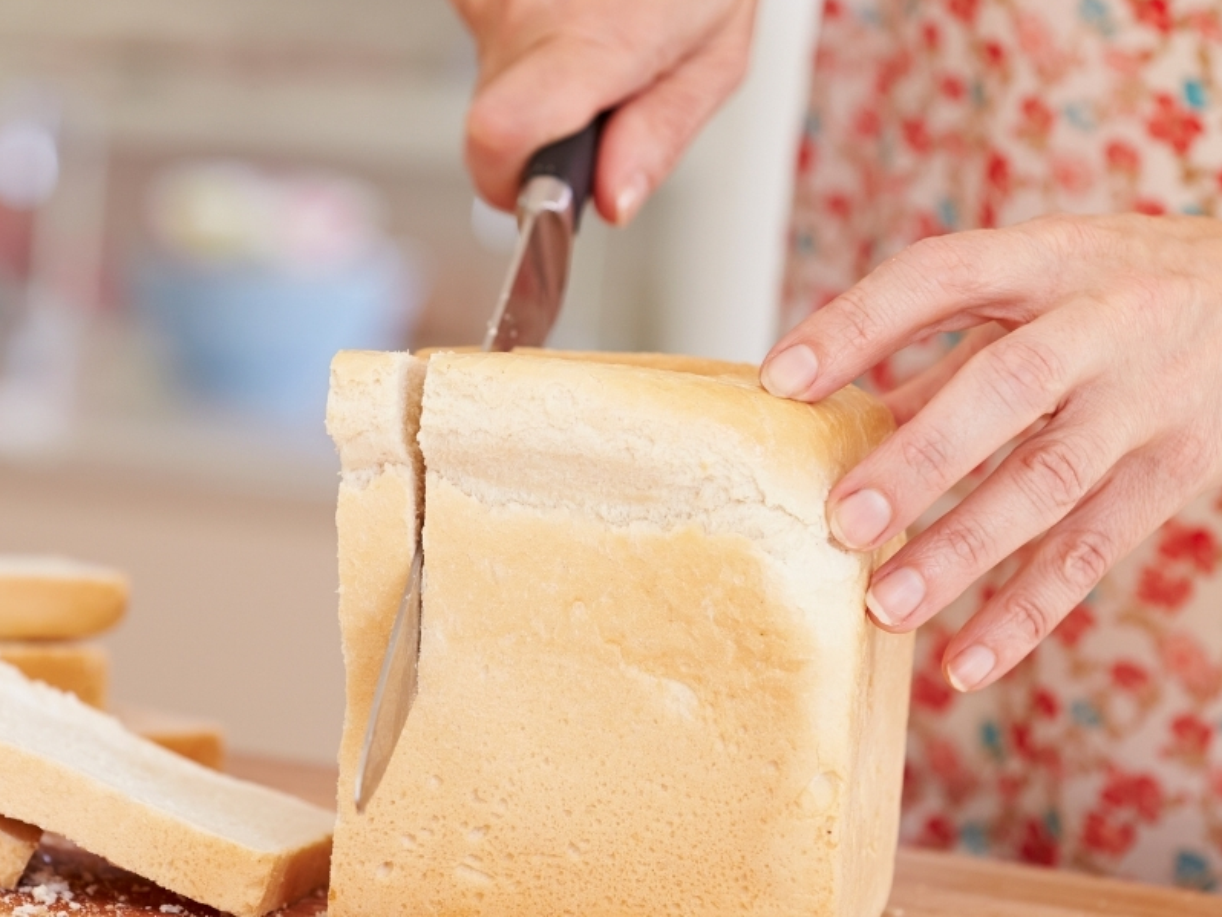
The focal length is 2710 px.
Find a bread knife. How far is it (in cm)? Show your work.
Location: (507, 328)
Opposite edges: (352, 801), (607, 112)
Span in the image = sqrt((607 - 352)**2 + (801 - 112)**2) = 735 px
Real span ~ 18.0 cm
Distance from the camera = focal length * real span / span in the image = 2710 * 18.0 / 735 = 66.4 cm
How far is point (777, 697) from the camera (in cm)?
55.4
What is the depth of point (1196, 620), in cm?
76.3
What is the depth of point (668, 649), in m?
0.558
